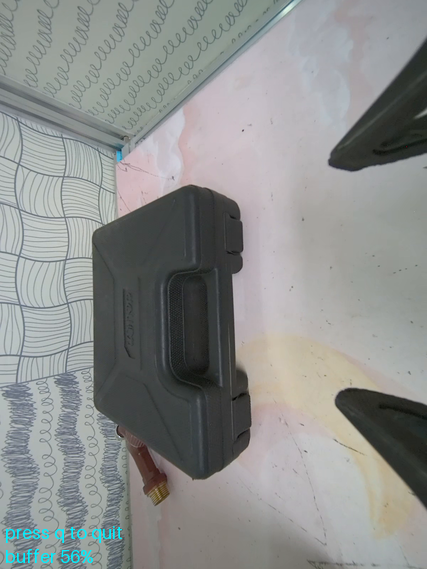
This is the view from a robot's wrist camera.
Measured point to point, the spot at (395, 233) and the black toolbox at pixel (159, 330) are 7 inches apart.
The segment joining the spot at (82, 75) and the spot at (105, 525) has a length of 26 inches.
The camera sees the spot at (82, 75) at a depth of 13 inches.
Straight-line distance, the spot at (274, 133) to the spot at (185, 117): 5 inches.
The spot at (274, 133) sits 8 inches from the camera.
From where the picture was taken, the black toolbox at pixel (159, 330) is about 8 inches away.
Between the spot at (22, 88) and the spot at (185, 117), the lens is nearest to the spot at (185, 117).
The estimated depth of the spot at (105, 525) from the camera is 14 inches.
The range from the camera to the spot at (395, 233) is 6 inches.
